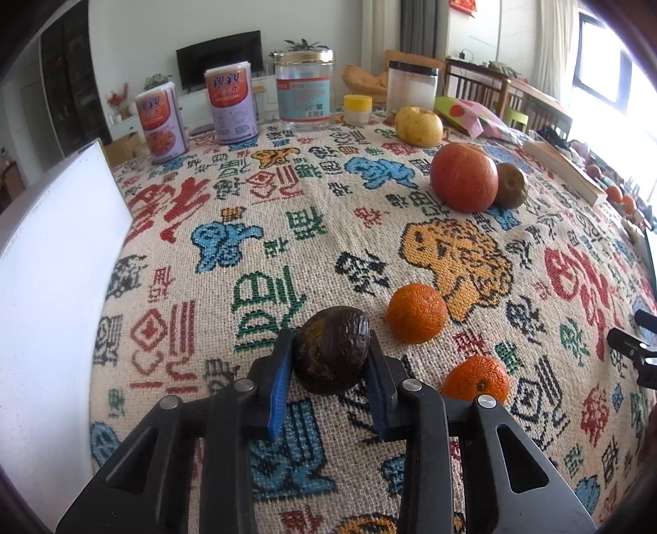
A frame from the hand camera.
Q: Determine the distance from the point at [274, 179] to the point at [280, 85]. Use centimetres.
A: The distance of the point at [274, 179] from the point at [280, 85] is about 18.2 cm.
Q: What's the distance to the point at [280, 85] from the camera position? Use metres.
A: The point at [280, 85] is at a depth of 0.289 m.
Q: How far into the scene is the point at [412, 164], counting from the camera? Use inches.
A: The point at [412, 164] sits 10.4 in from the camera.
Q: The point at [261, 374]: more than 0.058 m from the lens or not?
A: yep
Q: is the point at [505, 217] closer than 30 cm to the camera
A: yep
